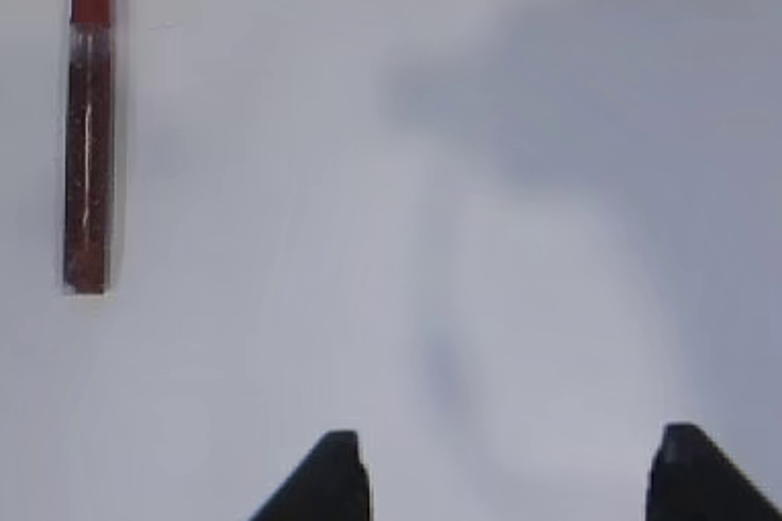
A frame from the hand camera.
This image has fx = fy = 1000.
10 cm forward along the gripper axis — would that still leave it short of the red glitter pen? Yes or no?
Yes.
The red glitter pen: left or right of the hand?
left
